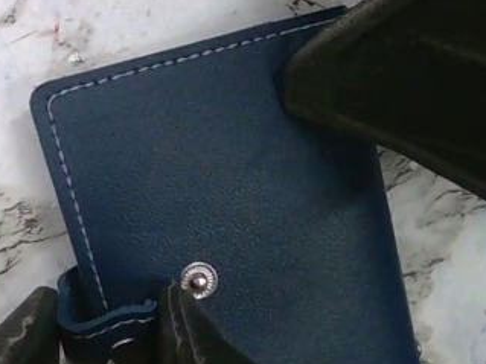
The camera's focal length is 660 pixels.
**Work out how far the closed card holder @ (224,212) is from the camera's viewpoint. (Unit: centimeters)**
15.3cm

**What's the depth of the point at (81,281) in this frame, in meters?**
0.148m

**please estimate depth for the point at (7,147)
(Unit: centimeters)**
15.2cm

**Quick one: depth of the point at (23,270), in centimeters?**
15.6cm

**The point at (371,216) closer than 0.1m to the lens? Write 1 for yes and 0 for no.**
0

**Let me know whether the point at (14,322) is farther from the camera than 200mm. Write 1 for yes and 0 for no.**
0

